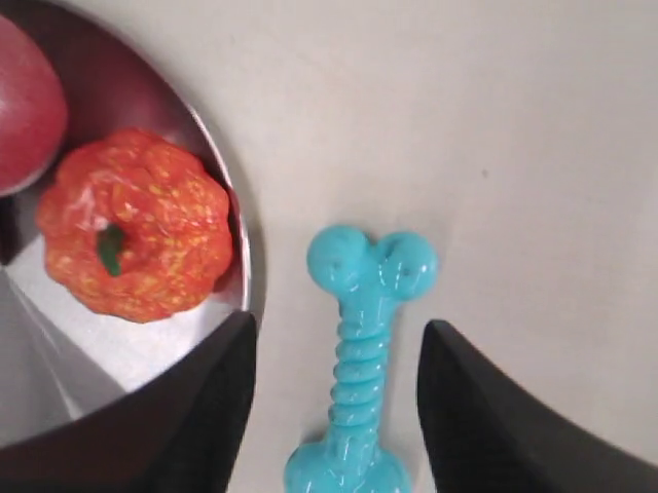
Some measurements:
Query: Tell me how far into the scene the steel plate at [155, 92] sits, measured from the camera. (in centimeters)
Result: Close to 23.2 cm.
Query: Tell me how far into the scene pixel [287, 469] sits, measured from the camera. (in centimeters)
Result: Close to 24.6 cm.
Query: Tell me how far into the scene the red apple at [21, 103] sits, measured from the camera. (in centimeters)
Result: Close to 19.3 cm.
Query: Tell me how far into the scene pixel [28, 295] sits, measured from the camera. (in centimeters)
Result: Close to 26.2 cm.
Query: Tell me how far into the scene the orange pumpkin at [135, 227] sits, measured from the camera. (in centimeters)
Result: Close to 19.9 cm.
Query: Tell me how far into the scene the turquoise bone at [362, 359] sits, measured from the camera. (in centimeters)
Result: Close to 22.8 cm.
